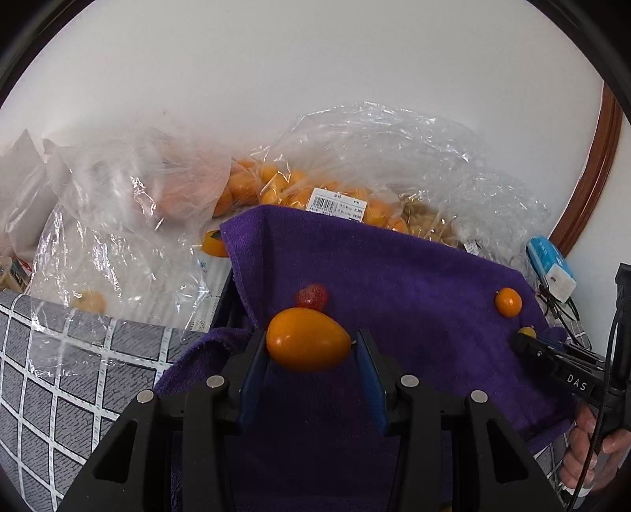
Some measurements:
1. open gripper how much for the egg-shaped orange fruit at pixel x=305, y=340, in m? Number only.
0.039
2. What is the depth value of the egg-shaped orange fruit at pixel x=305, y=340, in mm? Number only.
102
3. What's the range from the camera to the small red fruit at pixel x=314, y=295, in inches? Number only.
6.2
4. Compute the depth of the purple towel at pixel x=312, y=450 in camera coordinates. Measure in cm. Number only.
10.3
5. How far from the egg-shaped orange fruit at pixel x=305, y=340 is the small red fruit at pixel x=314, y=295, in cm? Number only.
5.8
